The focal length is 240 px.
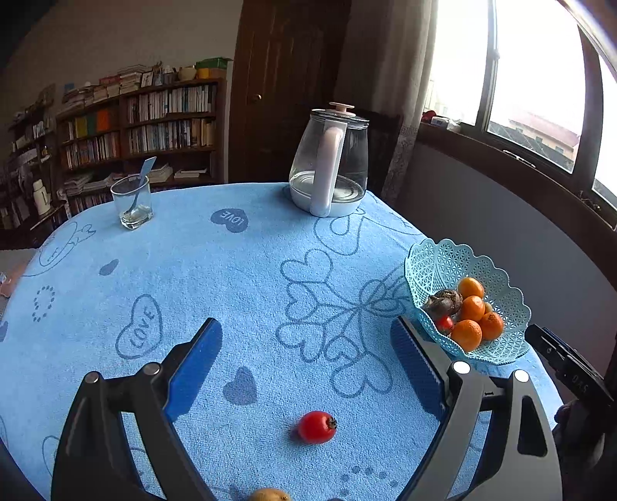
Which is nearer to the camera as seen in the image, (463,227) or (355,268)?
(355,268)

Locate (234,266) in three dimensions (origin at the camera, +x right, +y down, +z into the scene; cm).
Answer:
(-9.2, 1.6, 29.6)

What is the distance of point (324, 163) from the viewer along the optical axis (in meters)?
0.33

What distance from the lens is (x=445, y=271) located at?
0.32 m

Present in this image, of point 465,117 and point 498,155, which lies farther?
point 465,117

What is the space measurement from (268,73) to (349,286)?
6.102 ft

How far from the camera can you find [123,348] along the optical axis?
0.572 ft

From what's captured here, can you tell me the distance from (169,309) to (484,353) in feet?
1.25

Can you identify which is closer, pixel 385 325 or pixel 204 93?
pixel 385 325

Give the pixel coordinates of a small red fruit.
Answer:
[317, 427]

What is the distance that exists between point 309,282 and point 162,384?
23.5 cm

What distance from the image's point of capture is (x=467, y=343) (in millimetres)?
210

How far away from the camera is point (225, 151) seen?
5.699 feet

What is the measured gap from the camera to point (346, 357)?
0.22 metres

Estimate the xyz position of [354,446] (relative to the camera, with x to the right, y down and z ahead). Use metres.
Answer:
(0.040, 0.159, 0.145)

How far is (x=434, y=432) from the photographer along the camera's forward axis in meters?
0.15

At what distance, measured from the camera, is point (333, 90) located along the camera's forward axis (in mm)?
1492

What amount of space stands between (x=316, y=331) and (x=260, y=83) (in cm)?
190.4
